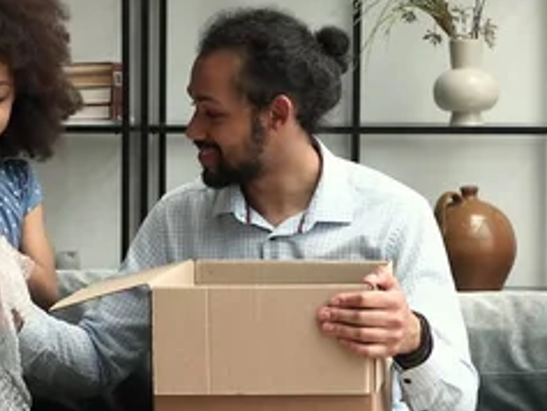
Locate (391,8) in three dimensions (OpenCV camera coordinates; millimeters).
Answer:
(339, -569, 4756)

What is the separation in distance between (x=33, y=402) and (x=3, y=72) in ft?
1.62

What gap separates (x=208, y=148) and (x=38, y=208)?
1.17 ft

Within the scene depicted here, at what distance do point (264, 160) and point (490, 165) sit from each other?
251cm

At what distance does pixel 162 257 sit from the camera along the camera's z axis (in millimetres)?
2454

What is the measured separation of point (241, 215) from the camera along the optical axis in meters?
2.41

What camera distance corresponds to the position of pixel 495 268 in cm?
430

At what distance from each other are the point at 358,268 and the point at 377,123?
2.68 metres

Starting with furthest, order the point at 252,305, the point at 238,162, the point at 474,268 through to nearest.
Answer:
the point at 474,268 → the point at 238,162 → the point at 252,305

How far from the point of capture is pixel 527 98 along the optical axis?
4.80m

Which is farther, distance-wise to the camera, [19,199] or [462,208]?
[462,208]

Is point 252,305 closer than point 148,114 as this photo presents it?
Yes

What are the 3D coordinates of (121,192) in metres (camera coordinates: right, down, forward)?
(-0.44, -0.04, 4.80)

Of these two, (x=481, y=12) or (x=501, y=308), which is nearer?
(x=501, y=308)

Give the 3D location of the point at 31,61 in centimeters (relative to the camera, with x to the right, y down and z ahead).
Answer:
(-37, -22, 249)

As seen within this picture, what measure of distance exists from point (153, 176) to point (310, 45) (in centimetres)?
247

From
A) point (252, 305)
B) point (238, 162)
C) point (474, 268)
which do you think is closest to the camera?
point (252, 305)

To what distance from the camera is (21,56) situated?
2.46 meters

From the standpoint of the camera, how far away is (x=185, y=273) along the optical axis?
2214 mm

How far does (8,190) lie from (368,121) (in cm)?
243

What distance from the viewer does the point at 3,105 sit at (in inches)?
97.3

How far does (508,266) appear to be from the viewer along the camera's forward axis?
4340 millimetres

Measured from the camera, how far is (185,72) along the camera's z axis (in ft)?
16.0
